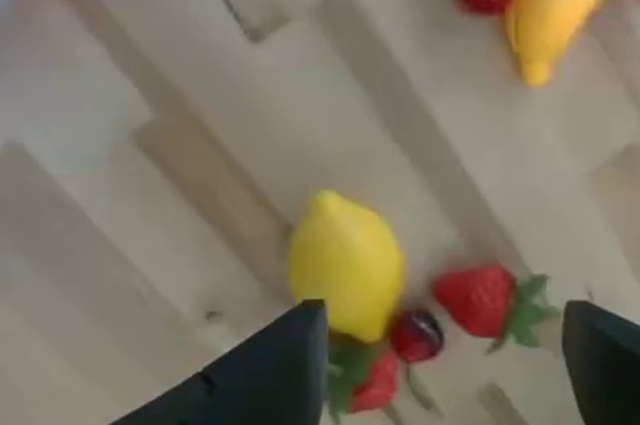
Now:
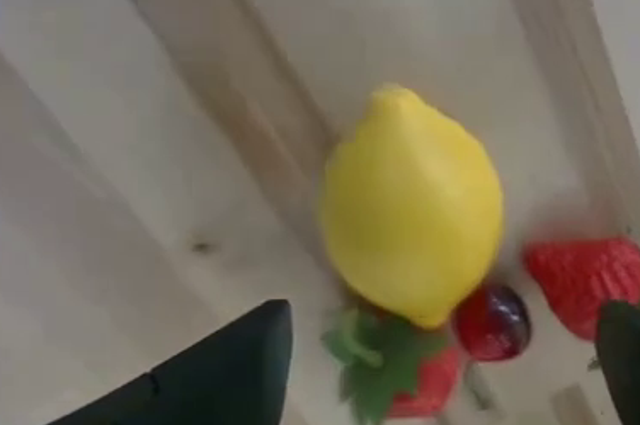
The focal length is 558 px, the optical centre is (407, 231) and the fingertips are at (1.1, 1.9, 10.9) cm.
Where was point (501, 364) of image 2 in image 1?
[426, 363]
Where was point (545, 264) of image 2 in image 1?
[444, 289]
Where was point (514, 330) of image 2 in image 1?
[431, 337]
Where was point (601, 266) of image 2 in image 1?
[477, 281]
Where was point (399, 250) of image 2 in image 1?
[341, 287]
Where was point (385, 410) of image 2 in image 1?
[348, 404]
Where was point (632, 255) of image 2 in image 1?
[496, 272]
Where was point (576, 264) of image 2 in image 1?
[465, 287]
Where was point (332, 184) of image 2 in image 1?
[294, 255]
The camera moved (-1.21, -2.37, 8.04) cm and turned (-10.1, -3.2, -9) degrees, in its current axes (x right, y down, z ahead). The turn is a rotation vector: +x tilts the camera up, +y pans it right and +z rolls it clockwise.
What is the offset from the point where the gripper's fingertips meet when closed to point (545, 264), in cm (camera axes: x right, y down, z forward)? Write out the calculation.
Same point in image 1: (444, 289)
Lens distortion: small
With the camera's turn undone = (444, 289) rotated by (10.1, 3.2, 9) degrees = (473, 198)
Parallax in x = 473 - 545 = -72 px
Pixels from centre = 473 - 407 = 66 px
Depth = (focal length * move right - pixels from centre * move ahead) / parallax = (558 * (-1.21) - 66 * 8.04) / (-72) = (-675.18 - 530.64) / (-72) = -1205.82 / (-72) = 16.7 cm
Right of the camera = (x - centre x) * depth / focal length = (545 - 407) * 16.7 / 558 = 4.1 cm
Down from the camera = (y - centre y) * depth / focal length = (264 - 231) * 16.7 / 558 = 1.0 cm
Offset = (right, down, depth) - fingertips = (4.1, 1.0, 16.7) - (1.1, 1.9, 10.9) = (3.0, -0.9, 5.8) cm
Between the fingers? no
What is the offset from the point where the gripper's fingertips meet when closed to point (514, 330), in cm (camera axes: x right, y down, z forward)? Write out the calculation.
Same point in image 1: (431, 337)
Lens distortion: small
With the camera's turn undone = (431, 337) rotated by (10.1, 3.2, 9) degrees = (453, 243)
Parallax in y = 243 - 330 = -87 px
Pixels from centre = 243 - 231 = 12 px
Depth = (focal length * move down - pixels from centre * move ahead) / parallax = (558 * (-2.37) - 12 * 8.04) / (-87) = (-1322.46 - 96.48) / (-87) = -1418.94 / (-87) = 16.3 cm
Right of the camera = (x - centre x) * depth / focal length = (514 - 407) * 16.3 / 558 = 3.1 cm
Down from the camera = (y - centre y) * depth / focal length = (330 - 231) * 16.3 / 558 = 2.9 cm
Offset = (right, down, depth) - fingertips = (3.1, 2.9, 16.3) - (1.1, 1.9, 10.9) = (2.0, 1.0, 5.4) cm
Between the fingers? no
